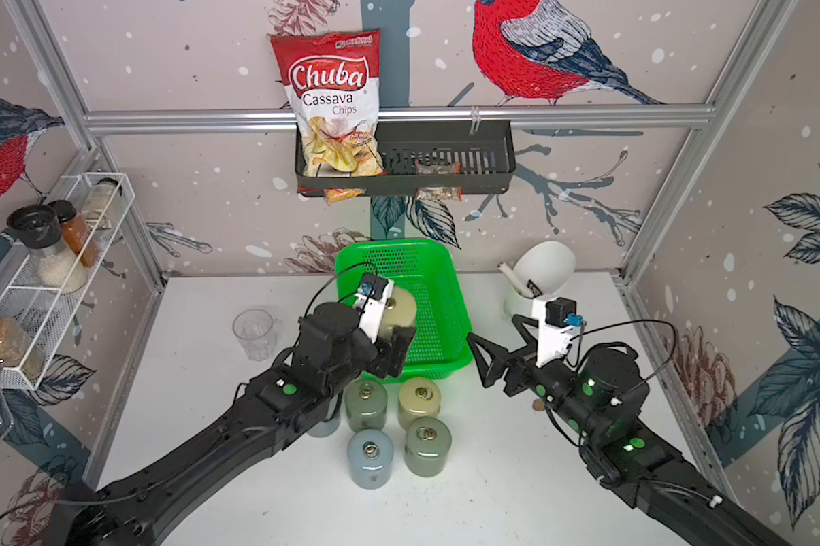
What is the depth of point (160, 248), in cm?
121.1
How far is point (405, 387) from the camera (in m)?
0.924
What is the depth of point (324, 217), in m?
1.157
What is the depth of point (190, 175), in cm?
107.1
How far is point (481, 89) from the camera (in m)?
0.946
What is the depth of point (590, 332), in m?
0.617
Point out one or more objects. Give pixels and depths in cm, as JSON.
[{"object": "white wire spice rack", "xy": [33, 305], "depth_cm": 76.1}, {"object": "white spoon in holder", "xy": [503, 266], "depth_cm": 104.0}, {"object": "pale spice jar", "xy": [103, 201], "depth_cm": 86.1}, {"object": "orange spice bottle", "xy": [76, 232], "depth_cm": 76.6}, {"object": "red cassava chips bag", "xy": [334, 90], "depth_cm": 83.4}, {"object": "black lid spice jar", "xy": [38, 226], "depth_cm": 69.4}]
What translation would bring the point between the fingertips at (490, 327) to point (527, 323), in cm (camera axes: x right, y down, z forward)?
5.5, -0.6, 0.1
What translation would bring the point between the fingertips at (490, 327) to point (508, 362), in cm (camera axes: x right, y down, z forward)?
0.3, 4.5, -8.6
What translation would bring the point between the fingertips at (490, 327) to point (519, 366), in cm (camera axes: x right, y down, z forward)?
1.5, 4.9, -9.6
